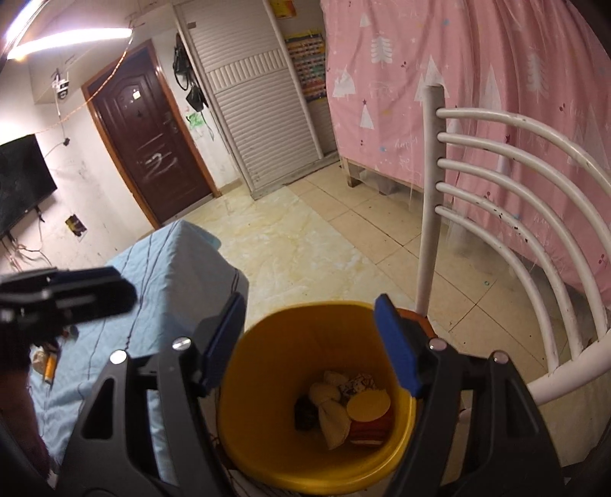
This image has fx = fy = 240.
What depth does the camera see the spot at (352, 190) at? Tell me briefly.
Depth: 1.70 m.
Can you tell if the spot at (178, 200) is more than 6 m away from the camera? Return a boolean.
false
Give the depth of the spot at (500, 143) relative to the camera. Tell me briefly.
0.16 m.
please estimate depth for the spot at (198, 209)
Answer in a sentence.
That's 2.36 m.
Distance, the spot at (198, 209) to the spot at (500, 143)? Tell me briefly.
Just about 2.63 m.
